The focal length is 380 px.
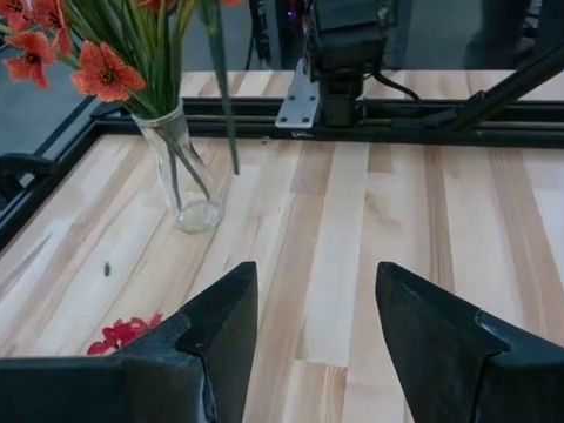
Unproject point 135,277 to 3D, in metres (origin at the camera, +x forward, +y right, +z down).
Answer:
(0.393, -0.152, 0.069)

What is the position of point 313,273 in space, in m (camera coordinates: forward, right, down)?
(0.371, 0.030, 0.060)

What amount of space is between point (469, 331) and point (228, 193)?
0.41 metres

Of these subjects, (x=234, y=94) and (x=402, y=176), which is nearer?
(x=402, y=176)

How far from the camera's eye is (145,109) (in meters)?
0.32

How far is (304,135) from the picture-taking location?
1.684 feet

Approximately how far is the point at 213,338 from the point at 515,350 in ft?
0.16

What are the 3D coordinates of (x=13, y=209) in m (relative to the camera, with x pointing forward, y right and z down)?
(0.465, -0.332, -0.002)

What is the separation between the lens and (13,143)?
7.627 ft

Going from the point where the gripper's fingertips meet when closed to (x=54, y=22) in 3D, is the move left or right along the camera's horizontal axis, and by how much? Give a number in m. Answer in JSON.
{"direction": "left", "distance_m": 0.143}

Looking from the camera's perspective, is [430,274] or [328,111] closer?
[430,274]

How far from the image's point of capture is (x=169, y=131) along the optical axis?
13.23 inches

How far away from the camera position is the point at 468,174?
1.440ft

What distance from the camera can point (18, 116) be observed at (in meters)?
2.58

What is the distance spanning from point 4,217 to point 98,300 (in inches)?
7.41

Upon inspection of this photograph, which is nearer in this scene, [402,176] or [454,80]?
[402,176]

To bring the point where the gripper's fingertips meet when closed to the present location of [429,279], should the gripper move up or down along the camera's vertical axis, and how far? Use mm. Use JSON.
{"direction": "down", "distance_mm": 43}

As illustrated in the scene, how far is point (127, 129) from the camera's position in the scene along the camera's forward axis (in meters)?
0.58

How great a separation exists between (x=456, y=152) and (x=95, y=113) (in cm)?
52.6

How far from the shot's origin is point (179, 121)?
337mm

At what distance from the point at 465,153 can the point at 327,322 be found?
11.09 inches

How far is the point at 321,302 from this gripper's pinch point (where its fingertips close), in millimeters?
249

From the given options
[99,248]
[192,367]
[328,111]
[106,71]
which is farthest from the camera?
[328,111]

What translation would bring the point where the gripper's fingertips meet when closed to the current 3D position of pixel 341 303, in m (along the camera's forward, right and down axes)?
(0.236, 0.044, 0.064)

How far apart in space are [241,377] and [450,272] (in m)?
0.32

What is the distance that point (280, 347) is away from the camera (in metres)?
0.32

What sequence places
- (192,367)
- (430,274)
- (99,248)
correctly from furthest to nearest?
(99,248) > (430,274) > (192,367)
